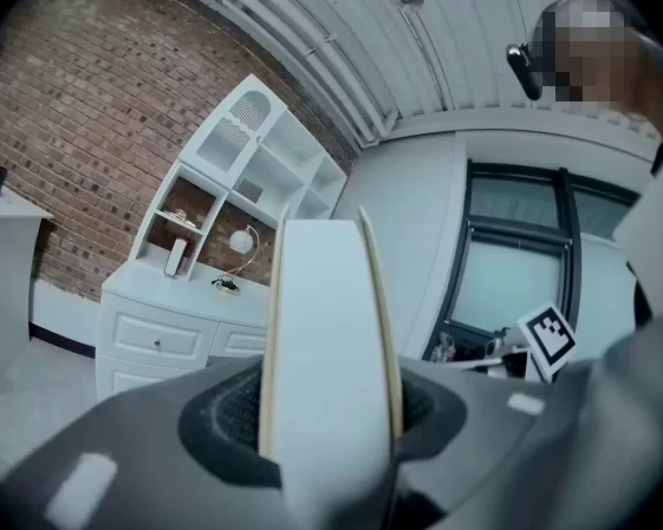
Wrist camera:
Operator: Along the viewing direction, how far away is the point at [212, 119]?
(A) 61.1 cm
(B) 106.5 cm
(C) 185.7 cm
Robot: A
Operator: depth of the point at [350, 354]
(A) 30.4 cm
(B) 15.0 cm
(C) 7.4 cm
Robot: C
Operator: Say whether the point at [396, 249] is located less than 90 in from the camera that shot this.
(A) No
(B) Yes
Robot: B
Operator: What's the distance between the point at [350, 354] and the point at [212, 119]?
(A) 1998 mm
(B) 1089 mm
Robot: B
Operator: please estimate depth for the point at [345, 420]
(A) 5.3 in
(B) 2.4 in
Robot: B
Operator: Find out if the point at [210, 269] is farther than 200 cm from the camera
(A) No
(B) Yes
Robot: A
